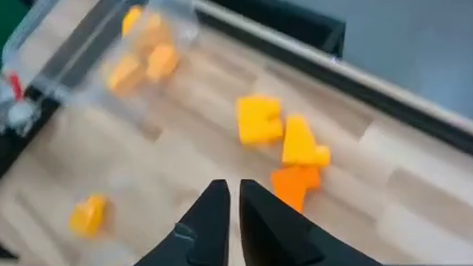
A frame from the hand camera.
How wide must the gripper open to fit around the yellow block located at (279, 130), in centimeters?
About 6.1 centimeters.

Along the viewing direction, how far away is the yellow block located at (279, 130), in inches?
About 18.6 inches.

